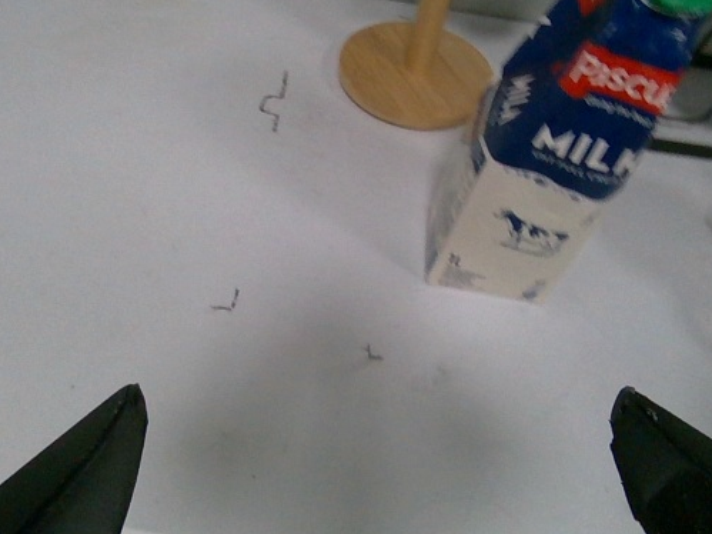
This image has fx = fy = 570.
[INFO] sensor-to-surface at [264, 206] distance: 37.3cm.
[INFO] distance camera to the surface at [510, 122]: 25.3cm.
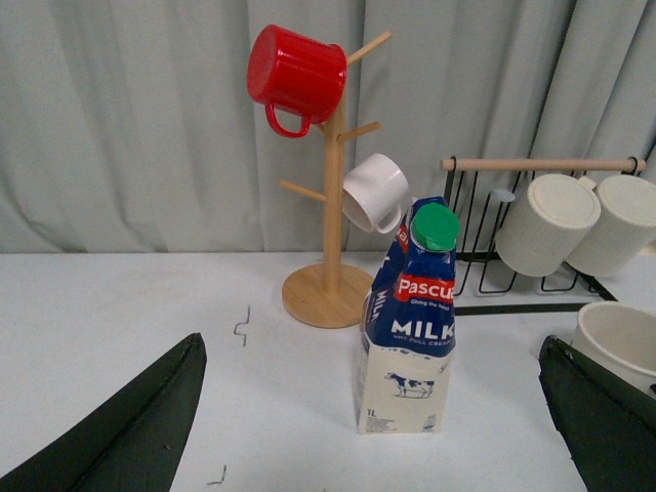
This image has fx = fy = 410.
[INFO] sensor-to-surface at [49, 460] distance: 6.2cm.
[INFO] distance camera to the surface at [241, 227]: 58.3cm.
